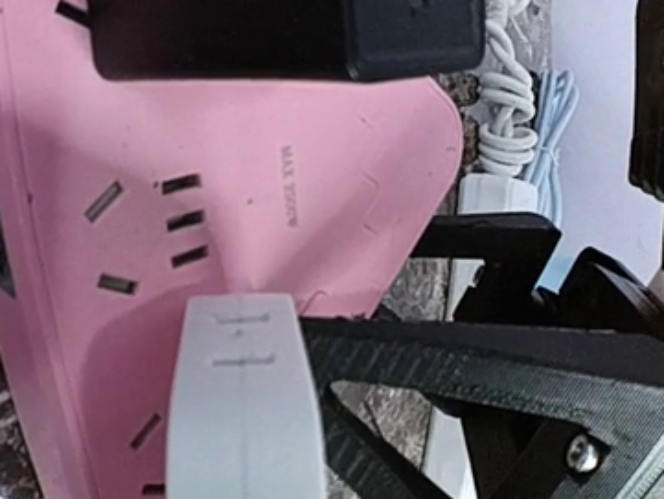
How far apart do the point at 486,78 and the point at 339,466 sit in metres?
0.280

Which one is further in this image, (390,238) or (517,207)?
(517,207)

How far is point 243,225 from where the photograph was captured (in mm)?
112

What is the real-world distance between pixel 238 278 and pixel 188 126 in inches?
1.16

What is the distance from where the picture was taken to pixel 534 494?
11.2 cm

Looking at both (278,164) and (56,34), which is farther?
(278,164)

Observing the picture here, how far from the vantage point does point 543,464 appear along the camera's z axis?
11.3 cm

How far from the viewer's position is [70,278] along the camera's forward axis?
0.289 ft

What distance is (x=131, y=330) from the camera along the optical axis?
9.8cm

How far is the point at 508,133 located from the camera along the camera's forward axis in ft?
1.161

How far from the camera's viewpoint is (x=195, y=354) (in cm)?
7.7

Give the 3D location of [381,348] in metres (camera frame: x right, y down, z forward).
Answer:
(0.009, 0.017, 0.111)

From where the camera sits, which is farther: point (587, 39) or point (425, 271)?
point (587, 39)

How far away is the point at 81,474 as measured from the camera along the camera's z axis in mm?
96

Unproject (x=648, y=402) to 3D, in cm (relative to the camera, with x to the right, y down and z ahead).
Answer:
(5.5, 2.6, 9.7)

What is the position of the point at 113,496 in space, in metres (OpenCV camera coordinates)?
(-0.037, 0.044, 0.100)

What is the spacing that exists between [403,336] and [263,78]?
2.37 inches

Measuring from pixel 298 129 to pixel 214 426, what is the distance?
0.067 metres

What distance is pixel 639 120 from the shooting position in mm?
145

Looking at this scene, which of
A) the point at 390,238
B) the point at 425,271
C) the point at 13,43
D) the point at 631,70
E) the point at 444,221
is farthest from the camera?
the point at 631,70

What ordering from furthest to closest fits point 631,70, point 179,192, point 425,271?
1. point 631,70
2. point 425,271
3. point 179,192

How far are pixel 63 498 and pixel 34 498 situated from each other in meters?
0.021
